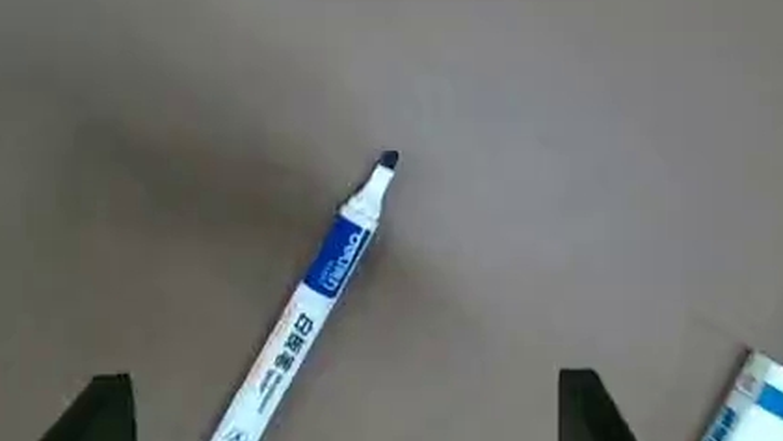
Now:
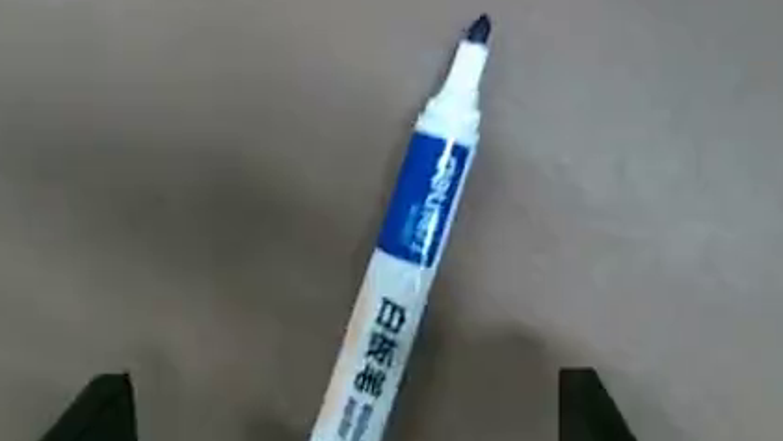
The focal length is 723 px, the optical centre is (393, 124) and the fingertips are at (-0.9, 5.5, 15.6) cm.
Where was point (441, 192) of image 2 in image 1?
[349, 256]
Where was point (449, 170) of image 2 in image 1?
[355, 243]
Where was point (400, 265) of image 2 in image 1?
[315, 295]
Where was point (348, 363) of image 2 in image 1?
[273, 348]
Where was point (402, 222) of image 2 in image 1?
[321, 270]
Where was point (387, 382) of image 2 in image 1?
[295, 362]
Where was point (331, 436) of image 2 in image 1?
[254, 390]
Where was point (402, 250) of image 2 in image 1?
[318, 286]
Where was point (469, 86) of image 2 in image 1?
[378, 193]
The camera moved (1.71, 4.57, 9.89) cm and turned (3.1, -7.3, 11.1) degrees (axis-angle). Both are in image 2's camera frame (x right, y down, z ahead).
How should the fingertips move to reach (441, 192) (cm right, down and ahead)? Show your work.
Same point in image 1: (349, 256)
Lens distortion: small
Without the rotation = (349, 256) rotated by (-3.1, 7.3, -11.1) degrees = (471, 294)
Shift in y = 294 - 192 = 102 px
Pixels from centre = 294 - 124 = 170 px
Depth = (focal length * move down - pixels from centre * move ahead) / shift = (723 * 4.57 - 170 * 9.89) / 102 = (3304.11 - 1681.3) / 102 = 1622.81 / 102 = 15.9 cm
Right of the camera = (x - centre x) * depth / focal length = (441 - 393) * 15.9 / 723 = 1.1 cm
Down from the camera = (y - centre y) * depth / focal length = (192 - 124) * 15.9 / 723 = 1.5 cm
Offset = (right, down, depth) - fingertips = (1.1, 1.5, 15.9) - (-0.9, 5.5, 15.6) = (2.0, -4.0, 0.3) cm
Is that point where the fingertips would close? no
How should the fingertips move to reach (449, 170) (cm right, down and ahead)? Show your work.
Same point in image 1: (355, 243)
Lens distortion: small
Without the rotation = (355, 243) rotated by (-3.1, 7.3, -11.1) degrees = (475, 280)
Shift in y = 280 - 170 = 110 px
Pixels from centre = 280 - 124 = 156 px
Depth = (focal length * move down - pixels from centre * move ahead) / shift = (723 * 4.57 - 156 * 9.89) / 110 = (3304.11 - 1542.84) / 110 = 1761.27 / 110 = 16.0 cm
Right of the camera = (x - centre x) * depth / focal length = (449 - 393) * 16.0 / 723 = 1.2 cm
Down from the camera = (y - centre y) * depth / focal length = (170 - 124) * 16.0 / 723 = 1.0 cm
Offset = (right, down, depth) - fingertips = (1.2, 1.0, 16.0) - (-0.9, 5.5, 15.6) = (2.1, -4.5, 0.4) cm
Is that point where the fingertips would close? no
